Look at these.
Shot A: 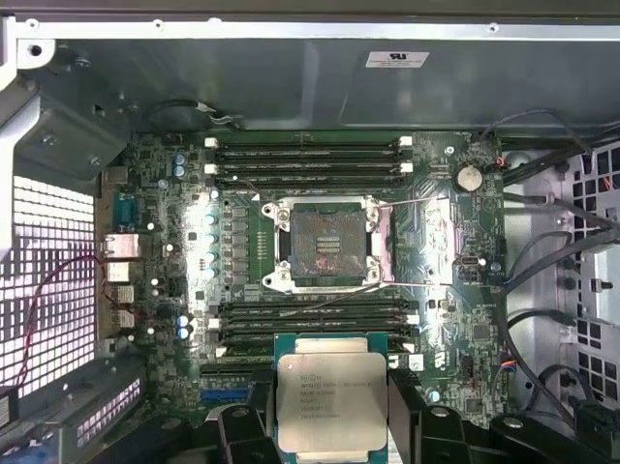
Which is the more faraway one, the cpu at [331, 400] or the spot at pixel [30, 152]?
The spot at pixel [30, 152] is the farther one.
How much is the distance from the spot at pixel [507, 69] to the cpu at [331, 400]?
About 7.4 in.
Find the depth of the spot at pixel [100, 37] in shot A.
Its depth is about 6.1 in.
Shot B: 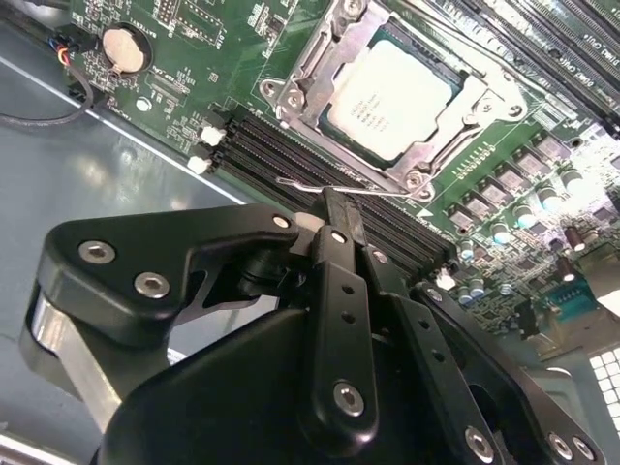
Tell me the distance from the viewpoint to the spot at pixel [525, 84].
Roughly 6.2 in.
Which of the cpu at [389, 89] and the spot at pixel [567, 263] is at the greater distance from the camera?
My answer is the spot at pixel [567, 263].
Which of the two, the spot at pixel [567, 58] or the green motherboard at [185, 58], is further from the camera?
the green motherboard at [185, 58]
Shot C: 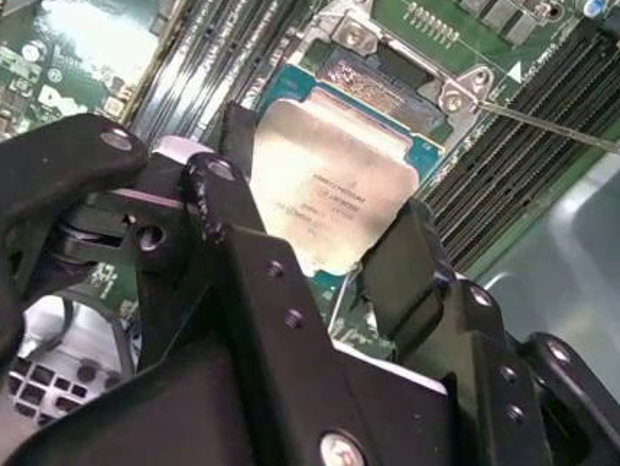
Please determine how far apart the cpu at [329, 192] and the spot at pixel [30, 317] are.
My estimate is 9.0 in.
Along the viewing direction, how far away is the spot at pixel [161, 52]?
Roughly 8.3 in.
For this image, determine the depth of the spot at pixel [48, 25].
Roughly 8.1 in from the viewpoint.
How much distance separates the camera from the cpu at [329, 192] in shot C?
It's about 5.7 in away.
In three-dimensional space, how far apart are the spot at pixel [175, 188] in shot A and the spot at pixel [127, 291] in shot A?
Roughly 3.4 in.
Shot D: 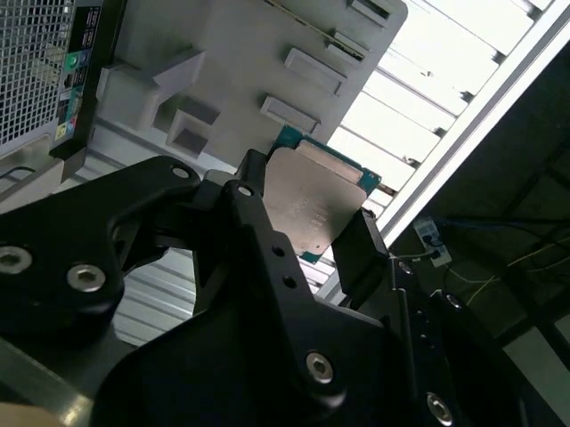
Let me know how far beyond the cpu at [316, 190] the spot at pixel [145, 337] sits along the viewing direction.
Estimated 15.7 in.
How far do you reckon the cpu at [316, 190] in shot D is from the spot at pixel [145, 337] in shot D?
Around 19.7 in, point to point.
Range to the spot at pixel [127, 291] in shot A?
About 11.1 in.
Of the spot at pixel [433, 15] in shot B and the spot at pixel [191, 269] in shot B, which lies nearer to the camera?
Looks like the spot at pixel [191, 269] in shot B.
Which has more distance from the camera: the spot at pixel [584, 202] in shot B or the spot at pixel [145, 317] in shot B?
The spot at pixel [584, 202] in shot B is more distant.
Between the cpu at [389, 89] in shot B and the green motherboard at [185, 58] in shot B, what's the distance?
Estimated: 3.8 in.
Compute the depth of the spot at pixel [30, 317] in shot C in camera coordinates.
It's roughly 11.9 in from the lens.
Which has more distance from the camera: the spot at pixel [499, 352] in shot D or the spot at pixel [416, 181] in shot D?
The spot at pixel [416, 181] in shot D is further away.
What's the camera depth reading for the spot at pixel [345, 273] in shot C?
6.3 in from the camera.
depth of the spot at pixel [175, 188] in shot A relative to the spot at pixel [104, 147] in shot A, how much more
Estimated 2.6 in.
